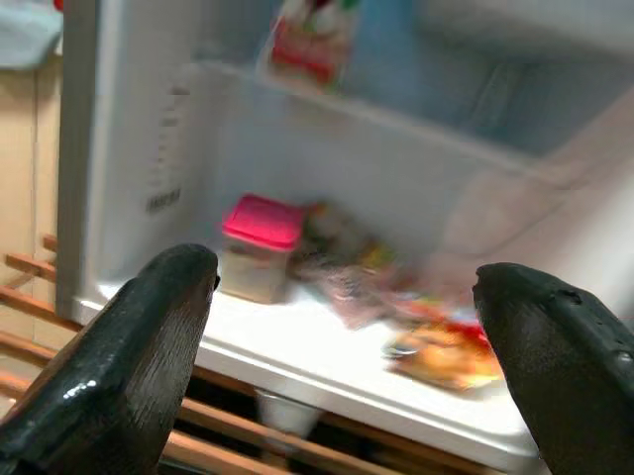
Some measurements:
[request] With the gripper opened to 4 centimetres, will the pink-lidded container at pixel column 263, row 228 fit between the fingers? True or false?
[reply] False.
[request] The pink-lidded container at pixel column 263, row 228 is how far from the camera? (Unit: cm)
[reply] 34.9 centimetres.
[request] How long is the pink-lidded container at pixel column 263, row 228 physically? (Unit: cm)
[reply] 9.9 centimetres.
